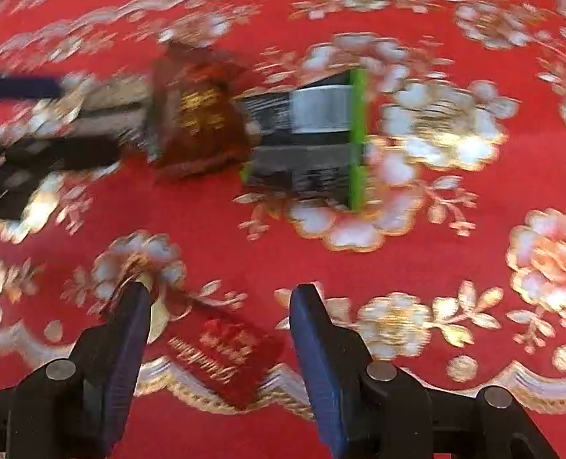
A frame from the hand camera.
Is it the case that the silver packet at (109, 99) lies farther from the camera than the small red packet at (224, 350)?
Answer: yes
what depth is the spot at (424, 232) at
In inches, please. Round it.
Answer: 7 inches
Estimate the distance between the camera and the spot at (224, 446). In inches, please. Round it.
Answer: 6 inches
